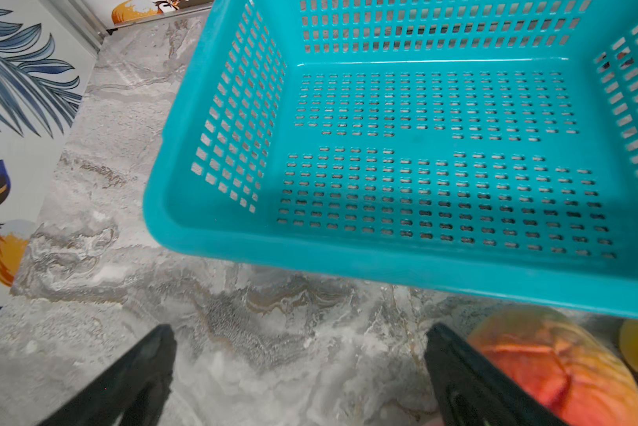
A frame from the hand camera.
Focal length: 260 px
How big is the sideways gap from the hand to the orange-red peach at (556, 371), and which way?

right by 0.117 m

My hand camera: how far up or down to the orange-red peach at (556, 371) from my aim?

down by 0.037 m

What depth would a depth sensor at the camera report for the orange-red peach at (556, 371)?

roughly 0.122 m

